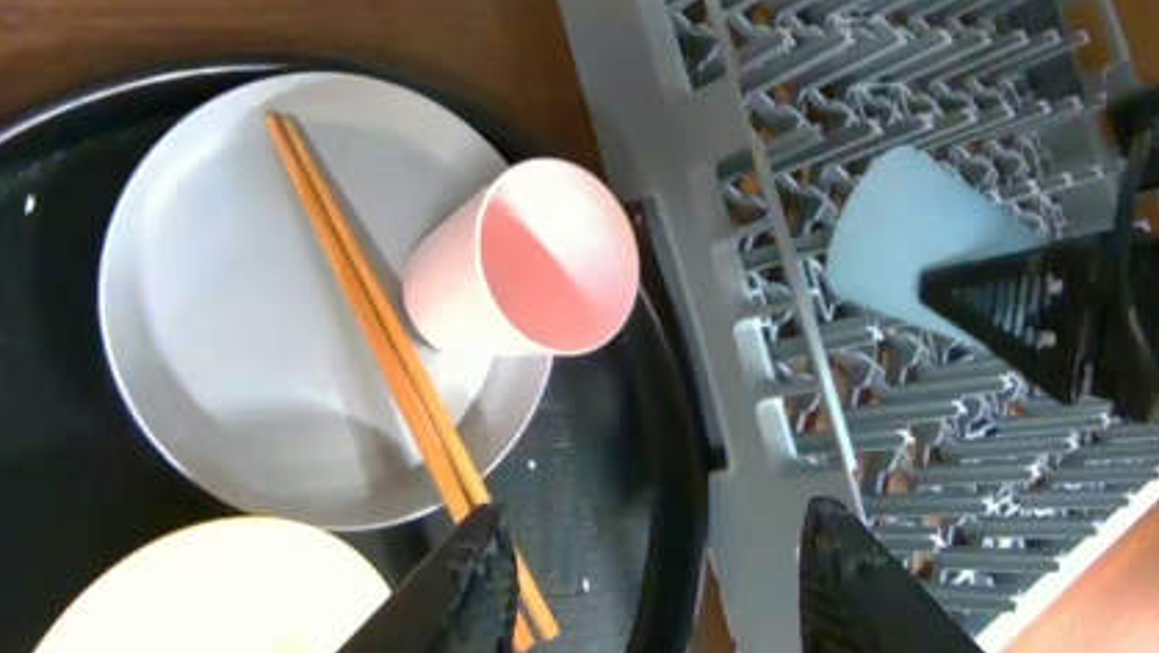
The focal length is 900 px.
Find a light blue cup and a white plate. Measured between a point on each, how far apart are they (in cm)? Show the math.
Light blue cup: at (919, 222), depth ≈ 41.5 cm
White plate: at (242, 361), depth ≈ 34.7 cm
Difference in the image plane ≈ 28.7 cm
Depth difference = 41.5 − 34.7 = 6.8 cm
Distance = √(difference in the image plane² + depth difference²) = √(28.7² + 6.8²) = 29.5 cm
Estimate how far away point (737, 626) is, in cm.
46.1
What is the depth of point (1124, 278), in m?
0.340
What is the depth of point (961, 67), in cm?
69.1
